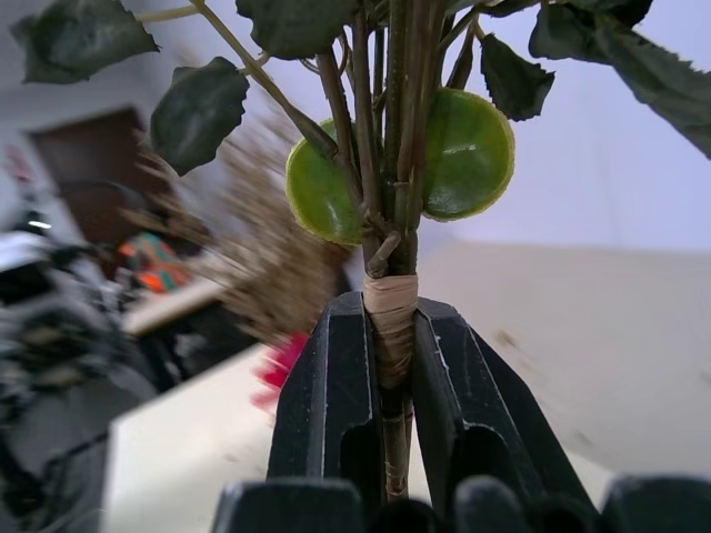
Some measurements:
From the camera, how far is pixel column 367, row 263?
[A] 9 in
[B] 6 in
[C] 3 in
C
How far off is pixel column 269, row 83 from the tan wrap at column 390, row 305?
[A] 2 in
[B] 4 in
A
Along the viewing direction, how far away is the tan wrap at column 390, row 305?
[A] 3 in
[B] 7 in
A
